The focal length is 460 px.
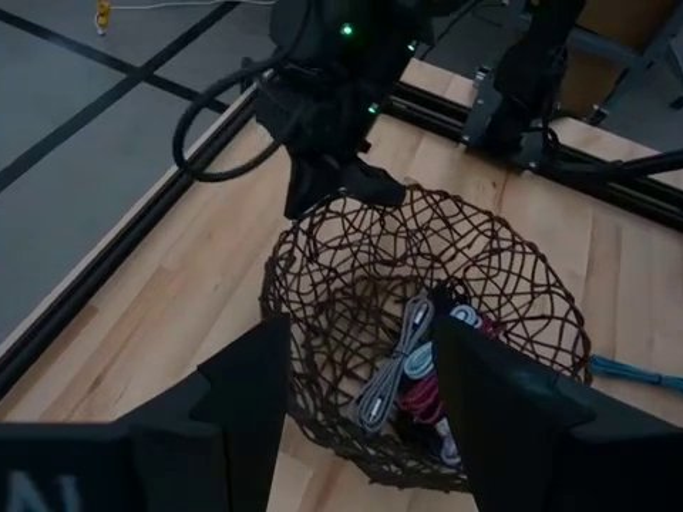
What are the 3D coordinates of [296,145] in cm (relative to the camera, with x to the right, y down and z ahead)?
(-4.0, -9.7, 40.5)

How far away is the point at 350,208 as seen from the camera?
617 mm

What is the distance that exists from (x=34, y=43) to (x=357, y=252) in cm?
225.8

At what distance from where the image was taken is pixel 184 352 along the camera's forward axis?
47.6 centimetres

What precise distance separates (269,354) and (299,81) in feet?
1.06

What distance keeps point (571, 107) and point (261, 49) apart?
1.58m

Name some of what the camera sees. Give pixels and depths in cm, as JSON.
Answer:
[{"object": "basket", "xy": [423, 334], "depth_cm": 49.8}]

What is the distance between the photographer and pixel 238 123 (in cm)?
68.0

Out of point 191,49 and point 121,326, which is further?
point 191,49

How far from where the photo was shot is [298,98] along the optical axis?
36.8 centimetres

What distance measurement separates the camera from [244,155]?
65.5 cm

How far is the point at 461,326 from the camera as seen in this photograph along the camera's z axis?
9.7cm

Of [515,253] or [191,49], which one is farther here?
[191,49]

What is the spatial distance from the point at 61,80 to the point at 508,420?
2.36 meters

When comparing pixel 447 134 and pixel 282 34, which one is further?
pixel 447 134

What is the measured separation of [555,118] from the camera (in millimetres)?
816

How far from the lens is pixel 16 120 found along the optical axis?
1770 mm

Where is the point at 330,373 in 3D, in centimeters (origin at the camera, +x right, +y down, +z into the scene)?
(-1.2, 12.4, 48.5)
